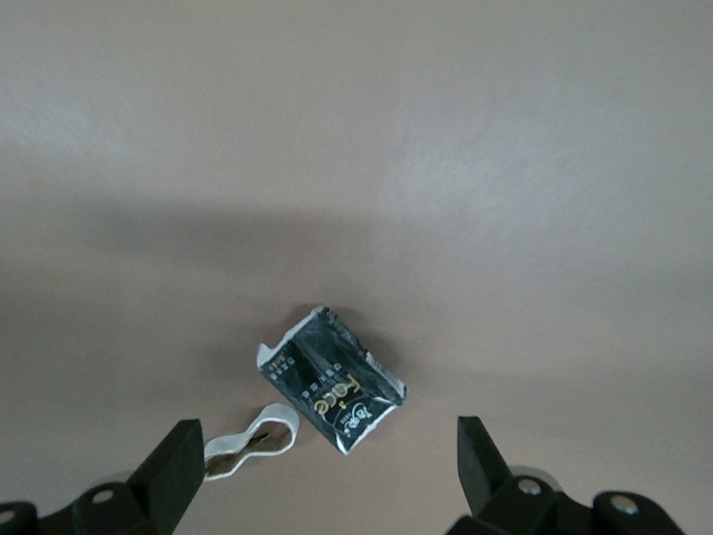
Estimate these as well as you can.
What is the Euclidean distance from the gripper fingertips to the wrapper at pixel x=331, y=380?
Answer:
68 mm
